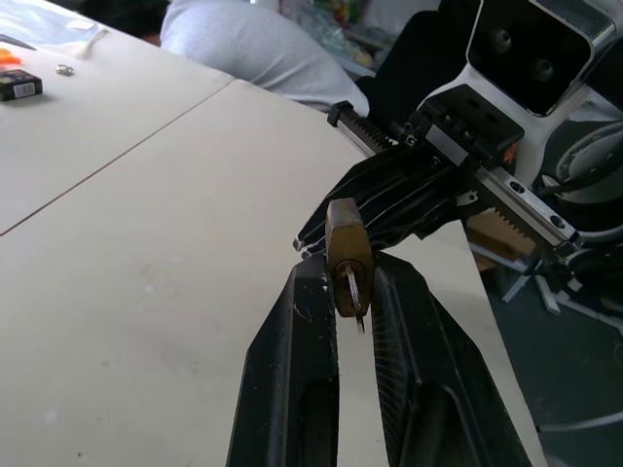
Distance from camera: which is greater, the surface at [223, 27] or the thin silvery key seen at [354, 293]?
the surface at [223, 27]
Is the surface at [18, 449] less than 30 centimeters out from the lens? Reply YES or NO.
YES
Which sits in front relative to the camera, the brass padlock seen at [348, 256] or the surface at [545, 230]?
the brass padlock seen at [348, 256]
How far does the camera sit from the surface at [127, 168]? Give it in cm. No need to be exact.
~35 centimeters
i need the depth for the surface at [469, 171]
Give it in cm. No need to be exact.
~15 centimeters
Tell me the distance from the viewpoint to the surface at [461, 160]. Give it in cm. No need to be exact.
~15 centimeters
